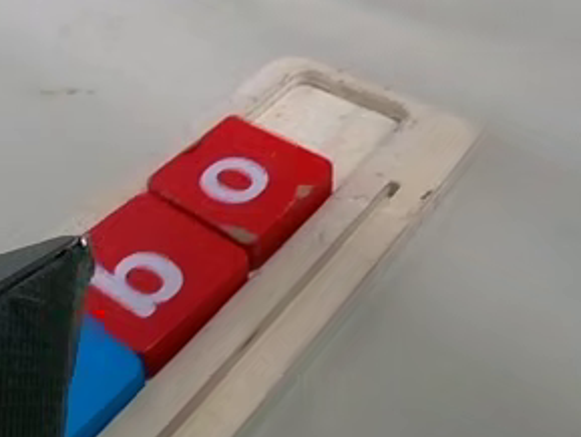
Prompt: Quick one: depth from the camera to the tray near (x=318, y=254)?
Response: Approximately 17 cm.

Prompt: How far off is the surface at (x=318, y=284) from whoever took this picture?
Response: Approximately 17 cm.

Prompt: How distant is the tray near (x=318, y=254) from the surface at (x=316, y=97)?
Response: Approximately 6 cm.

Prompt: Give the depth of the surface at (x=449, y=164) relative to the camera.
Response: Approximately 20 cm.

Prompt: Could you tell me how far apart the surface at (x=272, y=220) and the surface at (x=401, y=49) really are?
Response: Approximately 9 cm.

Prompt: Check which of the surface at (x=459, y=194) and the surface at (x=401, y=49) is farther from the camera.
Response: The surface at (x=401, y=49).

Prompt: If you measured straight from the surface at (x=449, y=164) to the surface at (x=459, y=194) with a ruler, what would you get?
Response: Approximately 1 cm.

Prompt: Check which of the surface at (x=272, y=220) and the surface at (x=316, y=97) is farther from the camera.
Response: The surface at (x=316, y=97).

